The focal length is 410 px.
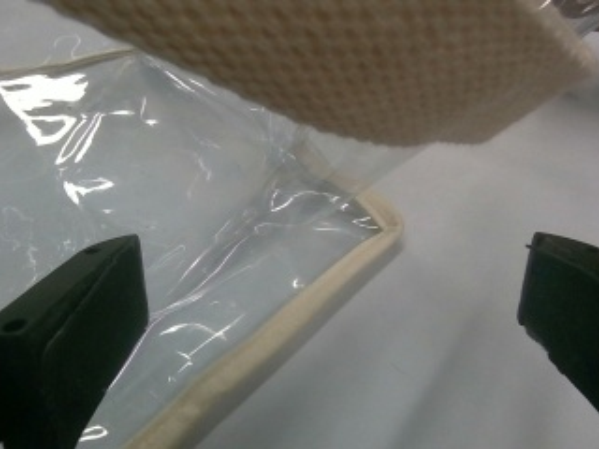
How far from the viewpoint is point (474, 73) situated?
2.10 inches

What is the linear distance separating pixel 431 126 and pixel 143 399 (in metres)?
0.120

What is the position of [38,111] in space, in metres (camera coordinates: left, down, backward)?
(0.151, -0.066, -0.229)

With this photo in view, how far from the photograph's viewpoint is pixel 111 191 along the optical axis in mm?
190

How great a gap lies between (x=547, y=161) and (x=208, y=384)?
0.227 m

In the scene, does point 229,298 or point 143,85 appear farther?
point 143,85

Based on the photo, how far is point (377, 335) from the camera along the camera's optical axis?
15.2cm

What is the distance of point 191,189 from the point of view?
0.196 meters

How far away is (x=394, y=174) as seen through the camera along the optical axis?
22.0 centimetres

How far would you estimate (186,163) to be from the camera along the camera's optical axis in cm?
21.0

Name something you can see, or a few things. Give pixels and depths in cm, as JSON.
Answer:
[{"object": "beige strap", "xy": [343, 64], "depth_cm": 4.7}]

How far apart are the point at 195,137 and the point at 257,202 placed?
6.4 centimetres

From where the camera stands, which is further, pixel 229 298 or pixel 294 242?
pixel 294 242

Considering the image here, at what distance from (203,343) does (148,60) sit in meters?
0.223

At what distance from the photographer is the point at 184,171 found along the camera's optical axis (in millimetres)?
205

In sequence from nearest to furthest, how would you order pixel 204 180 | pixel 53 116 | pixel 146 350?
pixel 146 350, pixel 204 180, pixel 53 116

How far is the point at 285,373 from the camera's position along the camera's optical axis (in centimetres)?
13.9

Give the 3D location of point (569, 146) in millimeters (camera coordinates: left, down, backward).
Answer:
(-169, -49, -256)
